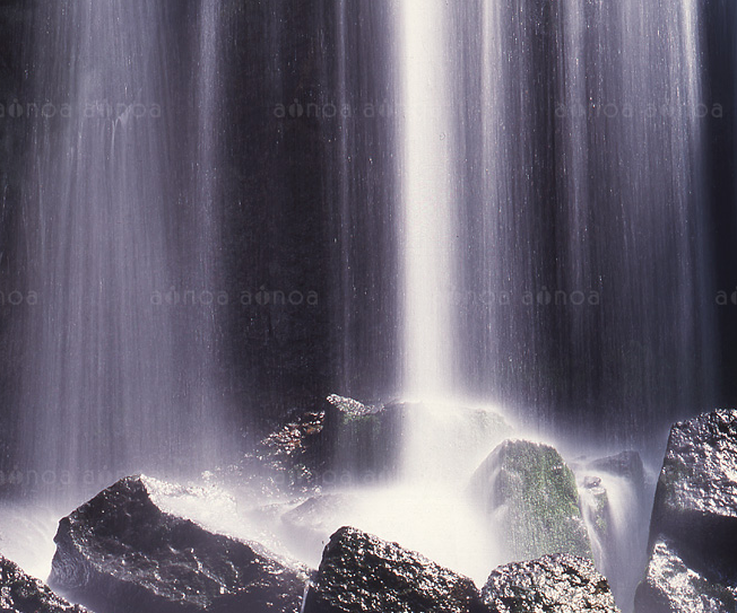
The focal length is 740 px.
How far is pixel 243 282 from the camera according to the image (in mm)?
9558

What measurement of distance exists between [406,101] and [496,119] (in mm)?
1158

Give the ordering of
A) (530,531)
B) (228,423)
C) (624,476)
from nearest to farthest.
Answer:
(530,531)
(624,476)
(228,423)

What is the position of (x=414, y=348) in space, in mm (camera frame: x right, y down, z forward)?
(561, 511, 9050)

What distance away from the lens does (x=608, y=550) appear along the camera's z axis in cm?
618

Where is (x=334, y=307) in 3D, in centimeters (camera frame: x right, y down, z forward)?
(-45, 1, 953)

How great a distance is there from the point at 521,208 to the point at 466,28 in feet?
7.66

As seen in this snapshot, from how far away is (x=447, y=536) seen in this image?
19.2 ft

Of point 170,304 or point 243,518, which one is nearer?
point 243,518

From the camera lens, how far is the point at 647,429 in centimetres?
955

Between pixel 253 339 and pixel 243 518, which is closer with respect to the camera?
pixel 243 518

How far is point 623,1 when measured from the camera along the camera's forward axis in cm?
937

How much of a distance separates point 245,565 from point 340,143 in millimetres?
6078

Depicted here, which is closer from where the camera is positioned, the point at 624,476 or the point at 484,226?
the point at 624,476

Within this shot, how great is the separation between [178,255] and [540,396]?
5046 millimetres

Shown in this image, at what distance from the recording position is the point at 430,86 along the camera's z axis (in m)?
9.13

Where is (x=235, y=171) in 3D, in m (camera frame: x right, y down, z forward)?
(-1.75, -1.79, 9.66)

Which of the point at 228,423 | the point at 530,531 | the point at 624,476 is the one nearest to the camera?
the point at 530,531

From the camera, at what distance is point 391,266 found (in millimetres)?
9250

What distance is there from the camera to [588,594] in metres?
4.39

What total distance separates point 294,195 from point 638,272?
4592mm

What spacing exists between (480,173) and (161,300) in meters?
4.37

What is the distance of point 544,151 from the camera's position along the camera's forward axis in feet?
30.9
